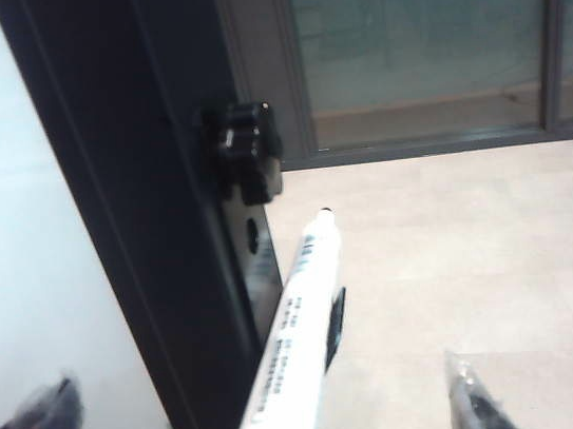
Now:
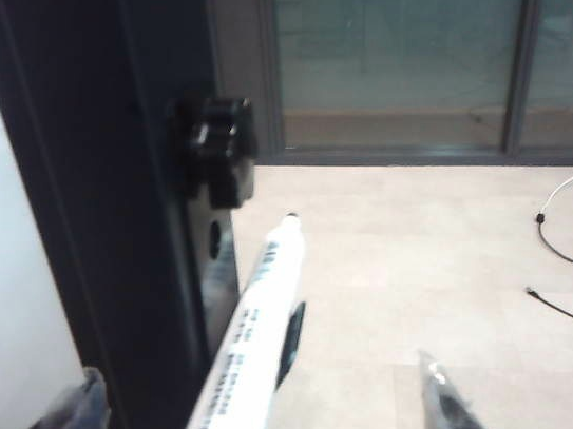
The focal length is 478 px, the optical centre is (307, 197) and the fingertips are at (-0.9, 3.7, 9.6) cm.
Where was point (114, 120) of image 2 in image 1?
[148, 134]
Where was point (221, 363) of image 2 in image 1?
[271, 349]
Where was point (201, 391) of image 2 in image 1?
[255, 375]
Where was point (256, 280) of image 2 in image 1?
[297, 272]
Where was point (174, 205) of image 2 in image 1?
[210, 205]
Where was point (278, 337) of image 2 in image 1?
[322, 322]
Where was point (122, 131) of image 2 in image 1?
[157, 142]
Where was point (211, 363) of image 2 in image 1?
[263, 350]
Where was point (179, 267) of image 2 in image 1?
[222, 263]
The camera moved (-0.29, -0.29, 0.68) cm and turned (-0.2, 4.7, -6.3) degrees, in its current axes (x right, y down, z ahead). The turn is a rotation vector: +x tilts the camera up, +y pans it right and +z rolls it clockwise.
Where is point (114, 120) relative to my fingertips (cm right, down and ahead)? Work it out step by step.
Match in image 1: (148, 134)
Lens distortion: small
With the camera's turn undone = (148, 134) rotated by (0.2, -4.7, 6.3) degrees = (111, 111)
Parallax in y = 111 - 120 = -9 px, too small to triangulate
Depth ≈ 8.0 cm
Right of the camera = (x - centre x) * depth / focal length = (114 - 307) * 8.0 / 478 = -3.2 cm
Down from the camera = (y - centre y) * depth / focal length = (120 - 197) * 8.0 / 478 = -1.3 cm
Offset = (right, down, depth) - fingertips = (-3.2, -1.3, 8.0) - (-0.9, 3.7, 9.6) = (-2.3, -5.0, -1.6) cm
Would the fingertips close on that exact spot? no
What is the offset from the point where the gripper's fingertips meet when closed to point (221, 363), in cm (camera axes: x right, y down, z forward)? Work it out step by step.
Match in image 1: (271, 349)
Lens distortion: small
With the camera's turn undone = (271, 349) rotated by (0.2, -4.7, 6.3) degrees = (215, 342)
Parallax in y = 342 - 363 = -21 px
Pixels from centre = 342 - 197 = 145 px
Depth = (focal length * move down - pixels from centre * move ahead) / parallax = (478 * (-0.29) - 145 * 0.68) / (-21) = (-138.62 - 98.6) / (-21) = -237.22 / (-21) = 11.3 cm
Right of the camera = (x - centre x) * depth / focal length = (221 - 307) * 11.3 / 478 = -2.0 cm
Down from the camera = (y - centre y) * depth / focal length = (363 - 197) * 11.3 / 478 = 3.9 cm
Offset = (right, down, depth) - fingertips = (-2.0, 3.9, 11.3) - (-0.9, 3.7, 9.6) = (-1.1, 0.2, 1.7) cm
Would the fingertips close on that exact spot? maybe
